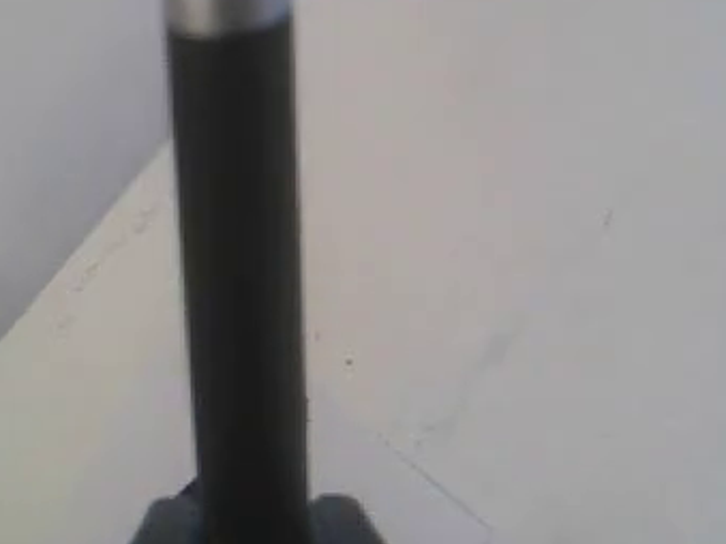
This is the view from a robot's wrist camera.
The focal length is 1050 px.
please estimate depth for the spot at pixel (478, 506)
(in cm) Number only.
33.6

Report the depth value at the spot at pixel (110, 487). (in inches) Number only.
18.6

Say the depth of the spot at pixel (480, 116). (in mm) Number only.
410

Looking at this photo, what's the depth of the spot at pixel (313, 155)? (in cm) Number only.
47.1

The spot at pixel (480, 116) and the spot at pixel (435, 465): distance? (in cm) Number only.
13.7

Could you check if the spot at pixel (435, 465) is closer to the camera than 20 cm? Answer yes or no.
No.

